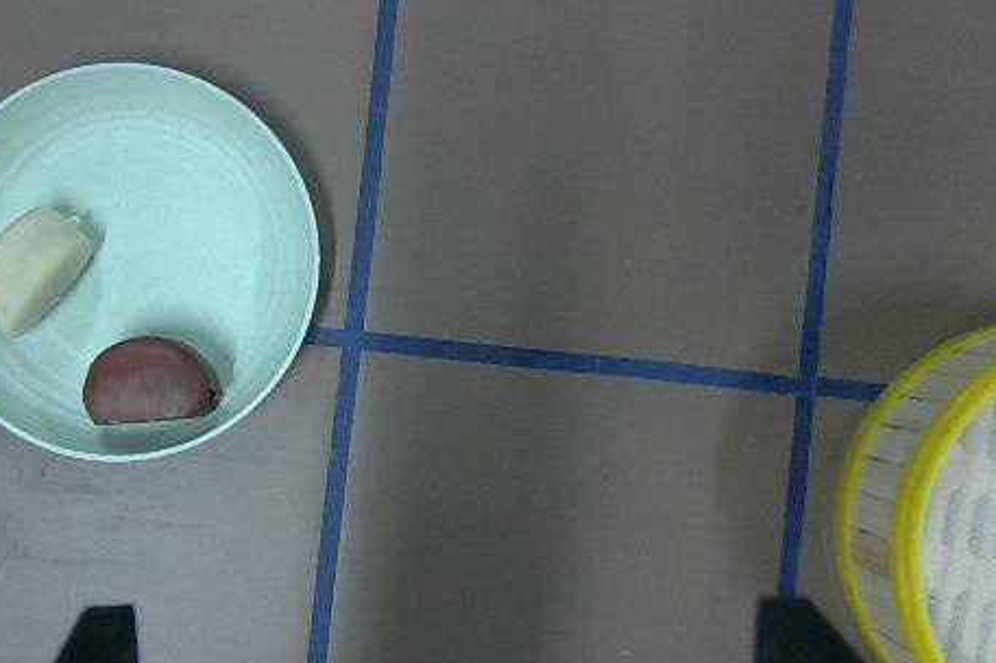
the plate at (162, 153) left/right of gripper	left
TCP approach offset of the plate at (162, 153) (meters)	0.384
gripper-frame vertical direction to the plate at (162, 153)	up
